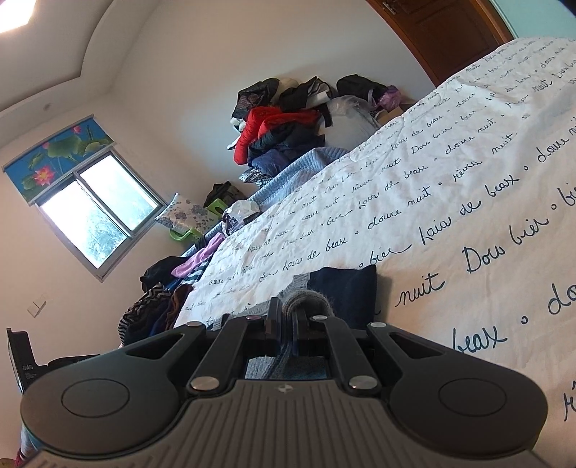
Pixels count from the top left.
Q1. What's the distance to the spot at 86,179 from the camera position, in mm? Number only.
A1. 2104

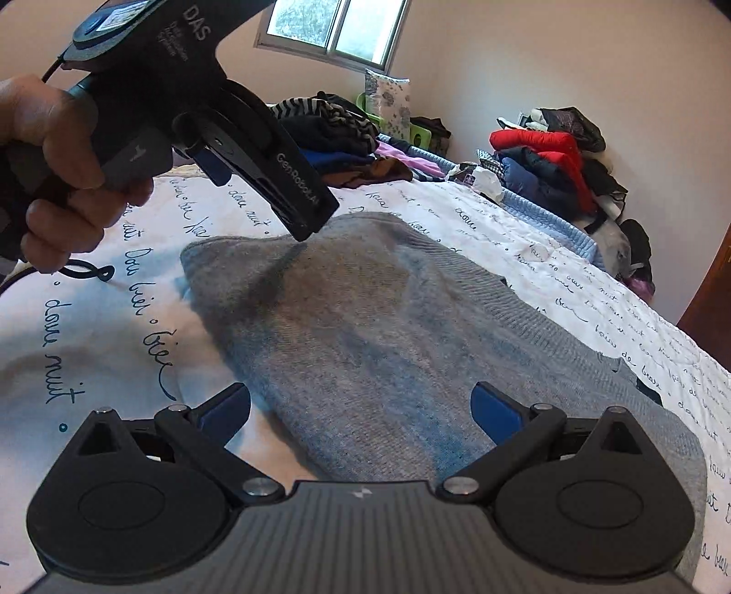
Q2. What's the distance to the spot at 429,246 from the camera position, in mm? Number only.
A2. 365

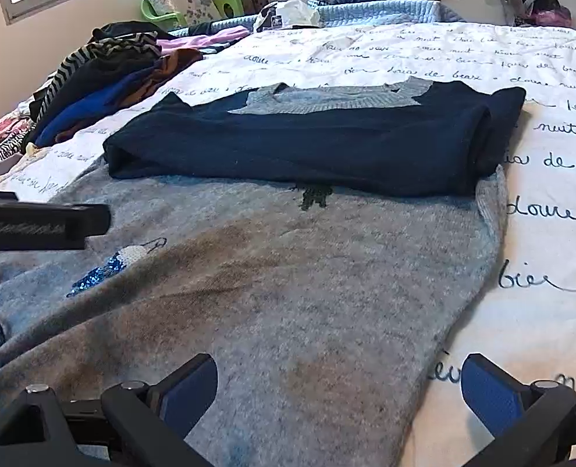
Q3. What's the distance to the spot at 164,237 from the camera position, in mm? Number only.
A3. 314

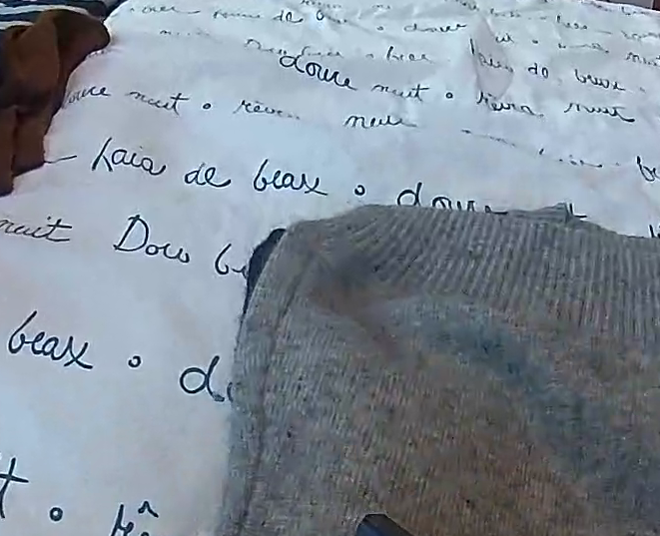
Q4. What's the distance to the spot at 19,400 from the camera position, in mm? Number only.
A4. 240

